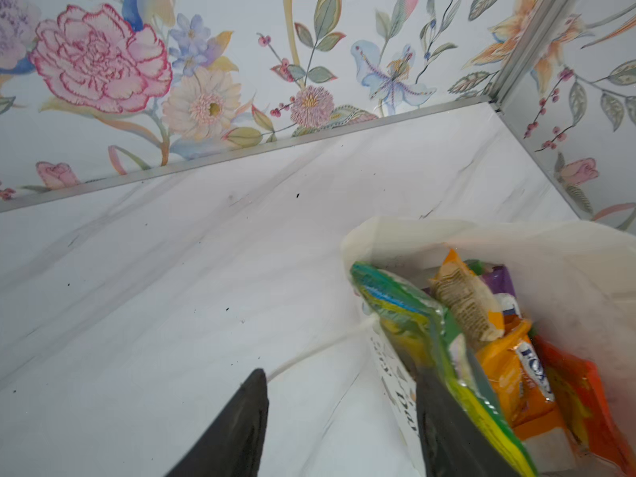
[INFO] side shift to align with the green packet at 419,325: Right: 4.1 centimetres
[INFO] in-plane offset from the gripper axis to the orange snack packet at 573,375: Right: 16.9 centimetres / down: 8.6 centimetres
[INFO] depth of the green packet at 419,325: 13.9 centimetres
